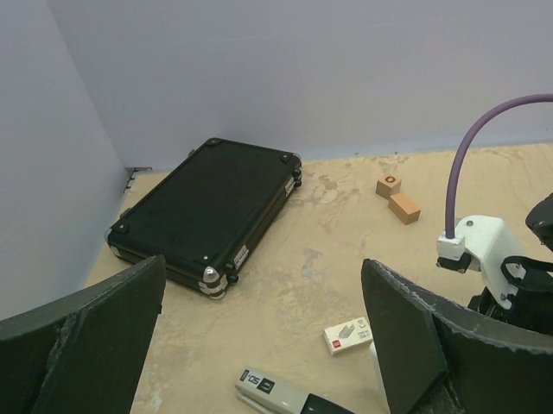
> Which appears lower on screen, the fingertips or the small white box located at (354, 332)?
the small white box located at (354, 332)
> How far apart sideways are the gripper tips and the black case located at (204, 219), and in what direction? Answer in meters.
0.107 m left
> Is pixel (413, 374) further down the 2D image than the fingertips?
yes
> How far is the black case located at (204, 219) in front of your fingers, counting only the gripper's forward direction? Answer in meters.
0.246 m
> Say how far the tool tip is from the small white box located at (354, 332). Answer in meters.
0.301 m
